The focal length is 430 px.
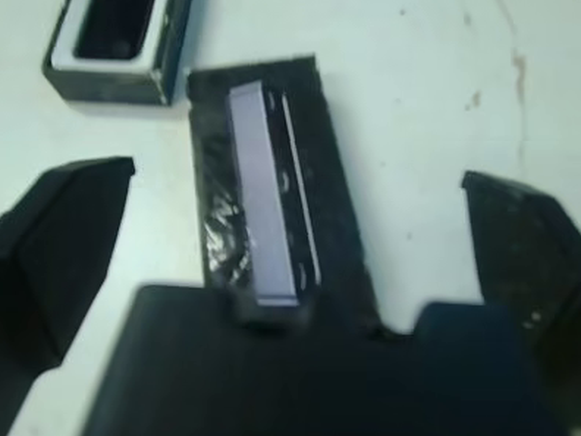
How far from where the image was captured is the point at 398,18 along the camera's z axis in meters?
0.215

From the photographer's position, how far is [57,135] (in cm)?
18.8

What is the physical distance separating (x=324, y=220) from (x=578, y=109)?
0.453 feet

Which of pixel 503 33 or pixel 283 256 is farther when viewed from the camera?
pixel 503 33

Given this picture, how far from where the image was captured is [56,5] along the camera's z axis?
0.716ft

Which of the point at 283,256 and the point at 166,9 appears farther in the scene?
the point at 166,9

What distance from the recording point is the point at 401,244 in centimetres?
16.9

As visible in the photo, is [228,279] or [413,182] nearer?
[228,279]

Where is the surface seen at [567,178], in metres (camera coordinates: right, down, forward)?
(0.116, -0.017, 0.181)

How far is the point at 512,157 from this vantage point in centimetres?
18.4

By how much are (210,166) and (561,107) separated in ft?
0.523

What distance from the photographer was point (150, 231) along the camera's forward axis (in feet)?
0.562

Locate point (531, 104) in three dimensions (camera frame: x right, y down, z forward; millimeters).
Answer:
(109, -51, 194)

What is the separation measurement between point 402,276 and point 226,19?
0.494 feet

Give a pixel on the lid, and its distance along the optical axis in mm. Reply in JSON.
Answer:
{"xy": [272, 194], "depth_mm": 147}

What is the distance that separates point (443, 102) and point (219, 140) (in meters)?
0.106

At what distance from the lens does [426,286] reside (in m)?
0.163

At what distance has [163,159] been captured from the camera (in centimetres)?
18.4
